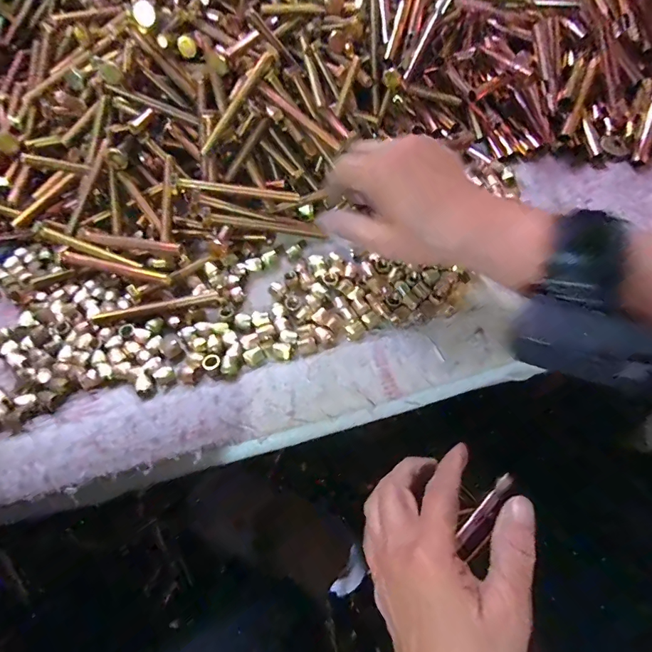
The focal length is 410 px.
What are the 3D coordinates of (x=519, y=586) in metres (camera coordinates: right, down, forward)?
(0.095, 0.129, 0.201)

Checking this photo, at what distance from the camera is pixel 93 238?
1.133 ft

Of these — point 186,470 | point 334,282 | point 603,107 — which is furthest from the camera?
point 603,107

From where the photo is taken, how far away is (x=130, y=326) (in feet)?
1.04

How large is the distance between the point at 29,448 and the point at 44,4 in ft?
1.56

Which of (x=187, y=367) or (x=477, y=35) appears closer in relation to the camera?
(x=187, y=367)

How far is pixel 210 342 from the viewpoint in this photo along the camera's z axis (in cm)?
30.7

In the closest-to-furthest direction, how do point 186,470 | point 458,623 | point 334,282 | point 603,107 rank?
point 458,623 → point 186,470 → point 334,282 → point 603,107

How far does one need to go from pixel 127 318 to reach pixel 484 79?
391 millimetres

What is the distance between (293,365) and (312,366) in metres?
0.01

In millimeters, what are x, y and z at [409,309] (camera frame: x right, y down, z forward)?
(64, -12, 311)

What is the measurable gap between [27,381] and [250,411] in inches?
6.65

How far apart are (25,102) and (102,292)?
195 millimetres

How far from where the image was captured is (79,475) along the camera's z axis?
269 millimetres

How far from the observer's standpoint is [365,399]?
0.29 metres

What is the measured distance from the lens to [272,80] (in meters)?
0.35

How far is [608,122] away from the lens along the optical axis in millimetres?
367

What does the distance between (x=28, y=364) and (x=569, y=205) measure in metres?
0.46

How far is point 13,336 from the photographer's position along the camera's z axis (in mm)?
322

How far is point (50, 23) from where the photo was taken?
1.204 ft

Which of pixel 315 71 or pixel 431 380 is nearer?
pixel 431 380

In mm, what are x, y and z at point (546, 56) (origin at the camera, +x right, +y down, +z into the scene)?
(199, -243, 367)
